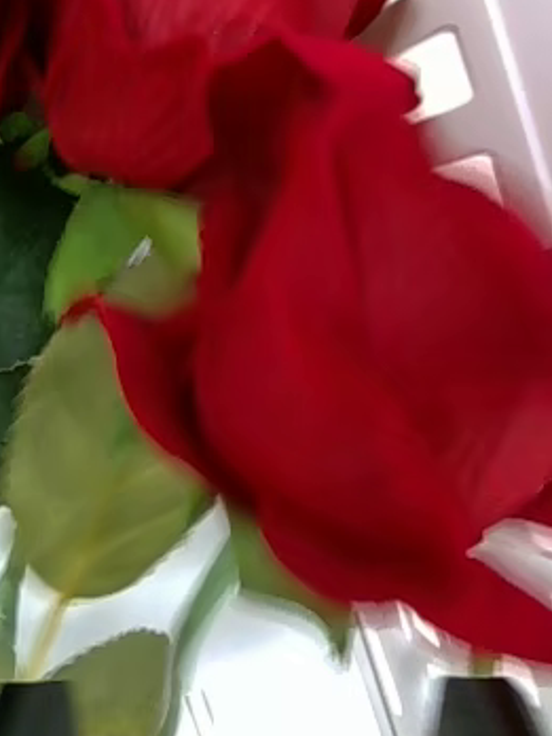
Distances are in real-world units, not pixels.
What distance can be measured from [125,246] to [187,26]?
42 millimetres

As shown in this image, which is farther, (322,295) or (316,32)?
(316,32)

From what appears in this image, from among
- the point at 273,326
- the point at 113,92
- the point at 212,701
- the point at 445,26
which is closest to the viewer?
the point at 273,326

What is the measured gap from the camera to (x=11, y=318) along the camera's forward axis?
17.6 centimetres

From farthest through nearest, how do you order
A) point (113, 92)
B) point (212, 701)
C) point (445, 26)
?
point (212, 701) > point (445, 26) > point (113, 92)

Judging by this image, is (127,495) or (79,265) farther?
(79,265)

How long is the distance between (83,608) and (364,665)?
0.265 feet

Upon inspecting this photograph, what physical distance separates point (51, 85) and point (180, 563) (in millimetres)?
127

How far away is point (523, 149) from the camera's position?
0.501ft

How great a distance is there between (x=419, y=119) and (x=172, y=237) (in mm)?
67

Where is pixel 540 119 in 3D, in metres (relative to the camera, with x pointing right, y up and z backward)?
(0.047, 0.044, -0.147)

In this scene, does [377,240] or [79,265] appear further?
[79,265]

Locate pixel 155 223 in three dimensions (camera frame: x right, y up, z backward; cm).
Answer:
(-2.1, 2.5, -14.2)

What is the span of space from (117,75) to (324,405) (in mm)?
63

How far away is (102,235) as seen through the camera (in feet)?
0.508

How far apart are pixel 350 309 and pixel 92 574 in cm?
6.8

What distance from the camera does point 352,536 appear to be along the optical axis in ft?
0.384

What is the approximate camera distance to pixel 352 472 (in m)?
0.112

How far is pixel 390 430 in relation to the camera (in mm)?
110

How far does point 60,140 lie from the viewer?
0.142m

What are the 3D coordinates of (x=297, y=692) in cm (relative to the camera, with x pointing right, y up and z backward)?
(0.5, -8.7, -23.1)

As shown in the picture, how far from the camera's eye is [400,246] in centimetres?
11.6

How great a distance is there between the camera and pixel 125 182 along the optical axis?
145 millimetres
